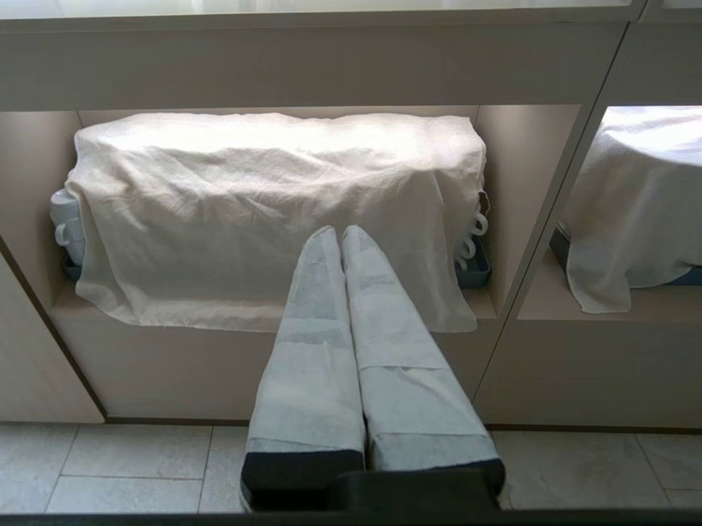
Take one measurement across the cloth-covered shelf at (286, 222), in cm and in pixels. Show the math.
Physical size ~ 67.8 cm
Opposite edges: (82, 222), (474, 223)
Size in the image = sqrt((474 - 82)**2 + (223 - 222)**2) = 392 px
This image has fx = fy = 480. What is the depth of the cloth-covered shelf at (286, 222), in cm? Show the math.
Depth = focal length * physical size / size in the image = 480 * 67.8 / 392 = 83.0 cm
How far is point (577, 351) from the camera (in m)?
0.89
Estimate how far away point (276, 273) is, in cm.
85.3
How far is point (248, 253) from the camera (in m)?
0.85
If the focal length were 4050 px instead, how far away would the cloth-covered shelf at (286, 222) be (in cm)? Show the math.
Depth = focal length * physical size / size in the image = 4050 * 67.8 / 392 = 700.5 cm
